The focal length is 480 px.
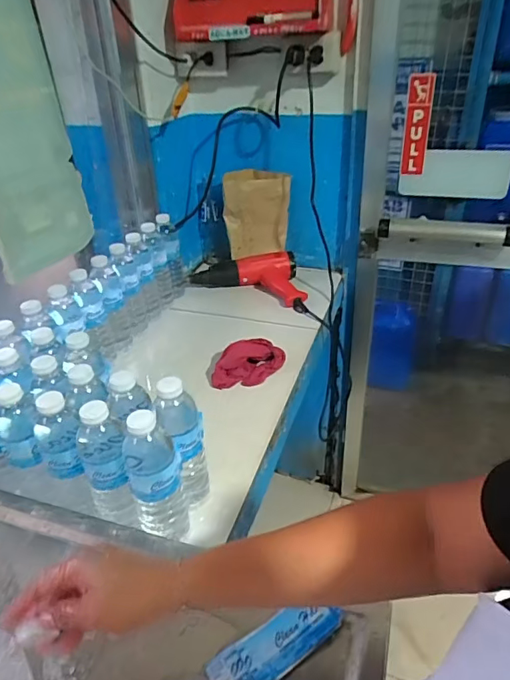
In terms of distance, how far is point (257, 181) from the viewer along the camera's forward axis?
1147 mm

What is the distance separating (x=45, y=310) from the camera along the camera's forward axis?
2.670 ft

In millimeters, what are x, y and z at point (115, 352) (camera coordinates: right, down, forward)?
(-287, 25, 976)

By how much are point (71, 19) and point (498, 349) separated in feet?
6.63

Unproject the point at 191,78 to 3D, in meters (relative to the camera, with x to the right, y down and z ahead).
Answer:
(-0.148, -0.606, 1.105)

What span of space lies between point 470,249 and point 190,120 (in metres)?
0.71

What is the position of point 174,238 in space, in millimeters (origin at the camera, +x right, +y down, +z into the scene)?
(-191, -241, 1134)

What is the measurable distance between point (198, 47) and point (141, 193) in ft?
1.11

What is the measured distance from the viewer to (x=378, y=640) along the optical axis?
0.48 meters

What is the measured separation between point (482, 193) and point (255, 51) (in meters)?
0.59

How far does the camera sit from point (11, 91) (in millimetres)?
735

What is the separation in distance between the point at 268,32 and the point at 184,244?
0.53m

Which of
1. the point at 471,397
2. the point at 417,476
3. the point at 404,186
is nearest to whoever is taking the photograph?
the point at 404,186

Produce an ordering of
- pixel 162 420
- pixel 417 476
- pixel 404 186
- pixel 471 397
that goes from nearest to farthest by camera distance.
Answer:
pixel 162 420 → pixel 404 186 → pixel 417 476 → pixel 471 397

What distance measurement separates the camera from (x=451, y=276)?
1996 millimetres

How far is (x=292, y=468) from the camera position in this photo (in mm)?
1688

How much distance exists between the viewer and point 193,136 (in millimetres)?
1154

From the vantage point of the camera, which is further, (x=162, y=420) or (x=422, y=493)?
(x=162, y=420)

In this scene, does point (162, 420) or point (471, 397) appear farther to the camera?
point (471, 397)

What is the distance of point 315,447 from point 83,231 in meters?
1.04

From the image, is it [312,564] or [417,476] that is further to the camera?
[417,476]

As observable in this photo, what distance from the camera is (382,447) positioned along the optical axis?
1.91 meters

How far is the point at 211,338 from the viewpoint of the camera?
1.13 m
